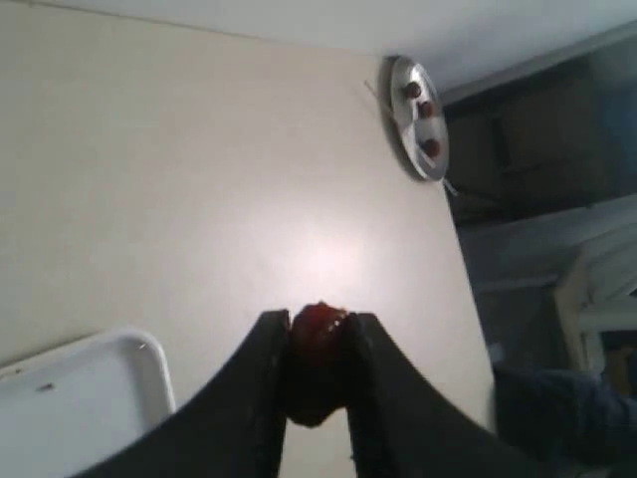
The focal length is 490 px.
| the round metal plate seen at column 418, row 119 to point column 488, row 35 straight line | 20.4 cm |
| point column 216, row 455 distance from lens | 6.2 cm |
| distance from camera to the round metal plate seen at column 418, row 119 | 81.4 cm |
